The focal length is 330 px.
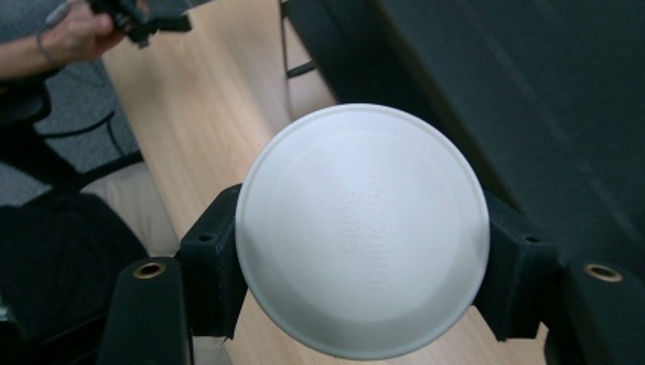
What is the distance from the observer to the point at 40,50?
0.481 m

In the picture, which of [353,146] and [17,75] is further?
[17,75]

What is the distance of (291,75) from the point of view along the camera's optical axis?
0.645 meters

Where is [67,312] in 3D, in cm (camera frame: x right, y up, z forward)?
(-37.4, -19.0, 48.3)

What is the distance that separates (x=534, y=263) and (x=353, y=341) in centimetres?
4.4

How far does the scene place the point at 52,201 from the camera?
616mm

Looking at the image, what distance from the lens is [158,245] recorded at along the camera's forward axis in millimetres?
604

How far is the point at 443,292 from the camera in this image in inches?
3.09

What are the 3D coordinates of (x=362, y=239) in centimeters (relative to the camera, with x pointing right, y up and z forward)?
(1.0, -1.4, 8.0)

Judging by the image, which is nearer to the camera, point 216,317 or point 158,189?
point 216,317

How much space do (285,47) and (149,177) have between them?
36.2 cm

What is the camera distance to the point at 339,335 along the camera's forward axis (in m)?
0.077

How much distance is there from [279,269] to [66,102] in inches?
66.25

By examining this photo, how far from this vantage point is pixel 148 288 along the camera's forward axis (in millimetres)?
63

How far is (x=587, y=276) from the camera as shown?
0.064m

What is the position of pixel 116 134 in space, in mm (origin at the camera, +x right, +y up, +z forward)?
(-819, 196, 1312)

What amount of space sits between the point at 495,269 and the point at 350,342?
0.129 feet

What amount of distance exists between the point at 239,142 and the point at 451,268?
0.564 meters

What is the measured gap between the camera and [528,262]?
7.2 cm

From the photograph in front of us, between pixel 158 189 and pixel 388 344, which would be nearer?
pixel 388 344

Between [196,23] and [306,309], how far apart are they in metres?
0.730
